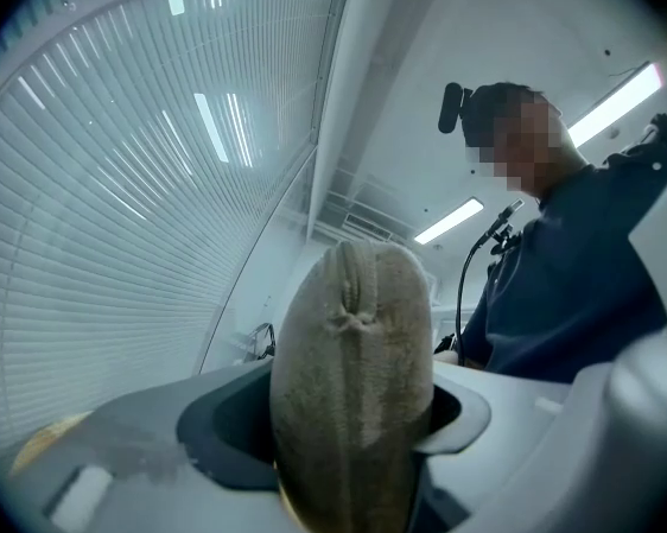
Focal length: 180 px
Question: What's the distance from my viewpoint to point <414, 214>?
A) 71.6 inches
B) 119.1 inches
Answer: B)

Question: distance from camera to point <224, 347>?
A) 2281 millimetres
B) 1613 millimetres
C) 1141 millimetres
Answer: C)

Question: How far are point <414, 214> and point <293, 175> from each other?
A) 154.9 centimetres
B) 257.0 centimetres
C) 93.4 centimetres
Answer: B)

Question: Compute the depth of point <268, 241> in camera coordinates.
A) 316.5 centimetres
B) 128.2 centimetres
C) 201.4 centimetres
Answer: B)

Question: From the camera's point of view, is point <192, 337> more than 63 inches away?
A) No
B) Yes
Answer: A)

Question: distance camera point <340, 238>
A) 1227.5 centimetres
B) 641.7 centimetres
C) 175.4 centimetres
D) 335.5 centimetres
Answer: D)

